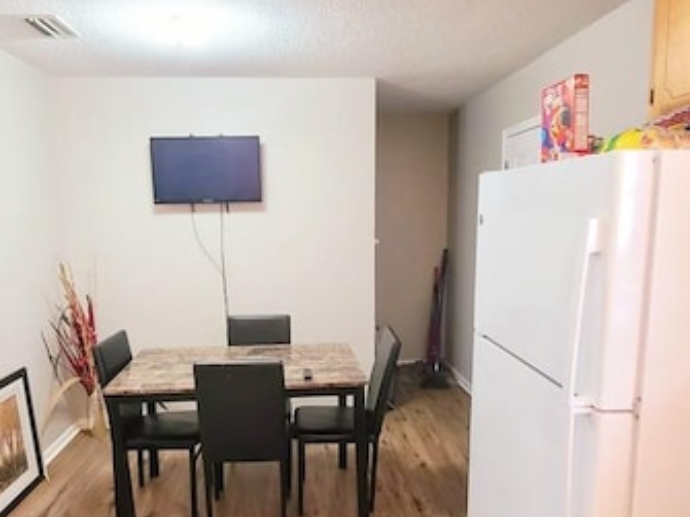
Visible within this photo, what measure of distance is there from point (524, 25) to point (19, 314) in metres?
3.12

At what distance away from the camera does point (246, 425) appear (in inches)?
89.9

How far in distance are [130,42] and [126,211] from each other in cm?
122

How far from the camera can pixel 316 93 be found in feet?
12.0

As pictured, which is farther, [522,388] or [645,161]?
[522,388]

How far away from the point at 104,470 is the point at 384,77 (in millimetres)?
3106

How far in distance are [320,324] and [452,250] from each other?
1729 millimetres

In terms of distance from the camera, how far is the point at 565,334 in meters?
1.30

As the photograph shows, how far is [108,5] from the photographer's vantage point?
7.40 feet

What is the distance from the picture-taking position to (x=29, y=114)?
315 centimetres

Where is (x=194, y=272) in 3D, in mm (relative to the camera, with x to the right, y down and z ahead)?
(-1083, 109, 3656)

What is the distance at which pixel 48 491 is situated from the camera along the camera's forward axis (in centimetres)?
279

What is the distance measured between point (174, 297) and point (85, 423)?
106cm

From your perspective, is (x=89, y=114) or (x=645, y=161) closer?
(x=645, y=161)

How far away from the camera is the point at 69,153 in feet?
11.5

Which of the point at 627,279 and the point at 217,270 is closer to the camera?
the point at 627,279

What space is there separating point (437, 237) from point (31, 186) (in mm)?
3428

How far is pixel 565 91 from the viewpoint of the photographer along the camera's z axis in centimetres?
158

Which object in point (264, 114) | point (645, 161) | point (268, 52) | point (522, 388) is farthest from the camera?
point (264, 114)

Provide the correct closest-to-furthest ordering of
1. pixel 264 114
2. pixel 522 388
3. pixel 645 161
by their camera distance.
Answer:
pixel 645 161 → pixel 522 388 → pixel 264 114

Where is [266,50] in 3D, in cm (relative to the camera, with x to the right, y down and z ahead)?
(-45, -117, 297)

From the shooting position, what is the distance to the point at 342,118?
12.1ft

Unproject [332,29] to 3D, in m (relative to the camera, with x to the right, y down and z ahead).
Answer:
(-0.07, -1.14, 2.65)
